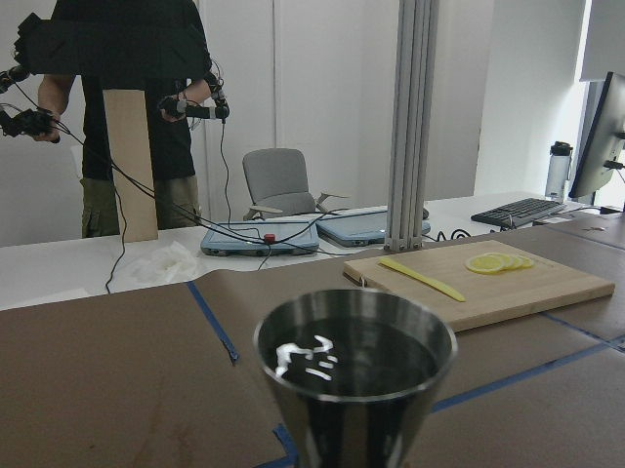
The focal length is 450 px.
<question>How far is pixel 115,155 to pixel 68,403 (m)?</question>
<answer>0.871 m</answer>
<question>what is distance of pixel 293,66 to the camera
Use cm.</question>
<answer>264.9 cm</answer>
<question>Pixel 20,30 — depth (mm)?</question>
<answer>1033 mm</answer>
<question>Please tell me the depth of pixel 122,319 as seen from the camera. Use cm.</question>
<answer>58.0 cm</answer>
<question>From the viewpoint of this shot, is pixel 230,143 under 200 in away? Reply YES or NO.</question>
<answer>YES</answer>
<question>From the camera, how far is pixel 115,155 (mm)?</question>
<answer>1159 mm</answer>
